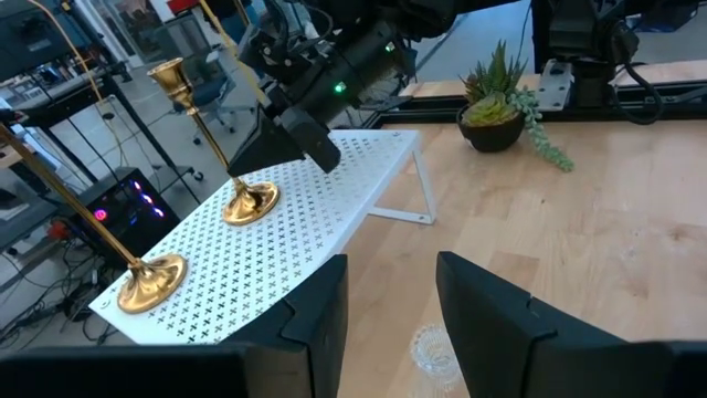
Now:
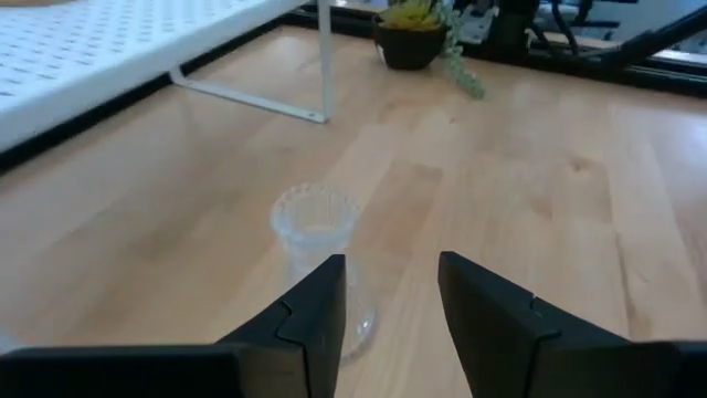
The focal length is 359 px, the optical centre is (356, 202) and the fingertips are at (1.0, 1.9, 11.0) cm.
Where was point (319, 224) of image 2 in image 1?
[439, 351]
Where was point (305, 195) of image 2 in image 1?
[430, 336]
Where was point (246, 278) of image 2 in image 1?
[396, 373]
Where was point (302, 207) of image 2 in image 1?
[428, 344]
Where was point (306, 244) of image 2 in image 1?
[432, 373]
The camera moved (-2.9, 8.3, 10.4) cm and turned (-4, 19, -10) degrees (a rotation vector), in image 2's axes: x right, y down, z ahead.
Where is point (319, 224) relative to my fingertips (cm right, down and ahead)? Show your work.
In image 1: (439, 351)
Lens distortion: small
Corrected for the turn = (439, 351) rotated by (4, -19, 10) degrees = (294, 323)
Parallax in y = 323 − 224 = 99 px
Pixels from centre = 323 − 202 = 121 px
Depth = (focal length × move down − pixels from centre × move ahead) ÷ parallax = (359 × 8.3 − 121 × 10.4) ÷ 99 = (2979.7 − 1258.4) ÷ 99 = 1721.3 ÷ 99 = 17.4 cm
Right of the camera = (x − centre x) × depth ÷ focal length = (319 − 356) × 17.4 ÷ 359 = -1.8 cm
Down from the camera = (y − centre y) × depth ÷ focal length = (224 − 202) × 17.4 ÷ 359 = 1.1 cm
Offset = (right, down, depth) − fingertips = (-1.8, 1.1, 17.4) − (1.0, 1.9, 11.0) = (-2.8, -0.8, 6.4) cm
Would closing now pinch that exact spot? no
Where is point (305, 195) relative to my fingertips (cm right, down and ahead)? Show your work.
In image 1: (430, 336)
Lens distortion: small
Corrected for the turn = (430, 336) rotated by (4, -19, 10) degrees = (288, 308)
Parallax in y = 308 − 195 = 113 px
Pixels from centre = 308 − 202 = 106 px
Depth = (focal length × move down − pixels from centre × move ahead) ÷ parallax = (359 × 8.3 − 106 × 10.4) ÷ 113 = (2979.7 − 1102.4) ÷ 113 = 1877.3 ÷ 113 = 16.6 cm
Right of the camera = (x − centre x) × depth ÷ focal length = (305 − 356) × 16.6 ÷ 359 = -2.4 cm
Down from the camera = (y − centre y) × depth ÷ focal length = (195 − 202) × 16.6 ÷ 359 = -0.3 cm
Offset = (right, down, depth) − fingertips = (-2.4, -0.3, 16.6) − (1.0, 1.9, 11.0) = (-3.4, -2.2, 5.6) cm
Would closing now pinch that exact spot? no
